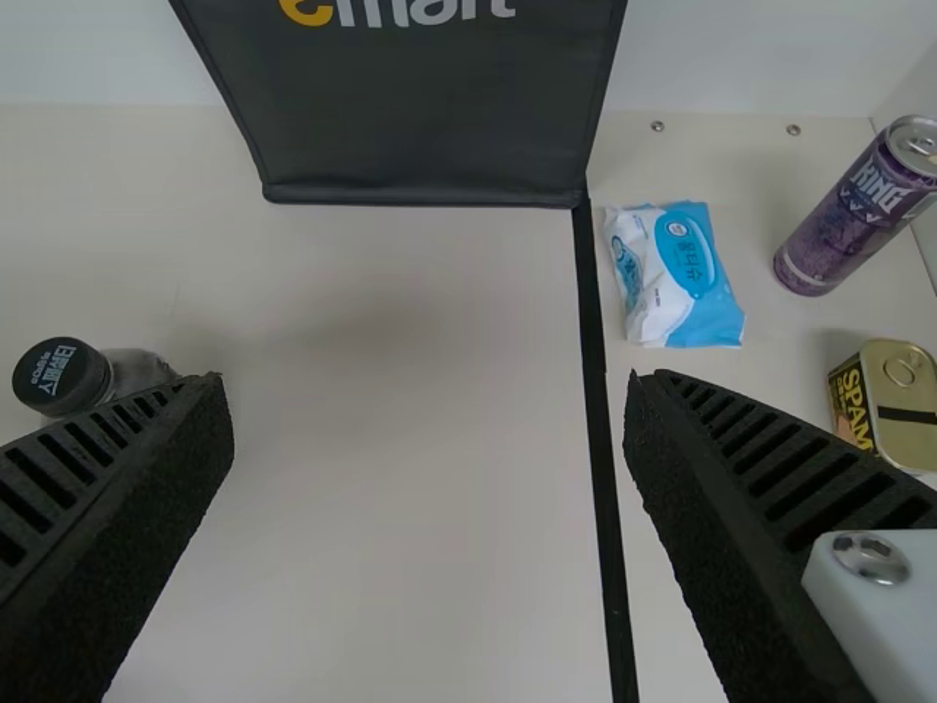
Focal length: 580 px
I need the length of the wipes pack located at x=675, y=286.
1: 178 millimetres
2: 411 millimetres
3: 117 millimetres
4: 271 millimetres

3

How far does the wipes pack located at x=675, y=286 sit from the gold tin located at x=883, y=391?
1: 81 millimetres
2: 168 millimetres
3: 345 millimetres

2

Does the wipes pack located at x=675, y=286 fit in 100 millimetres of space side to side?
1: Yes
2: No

1

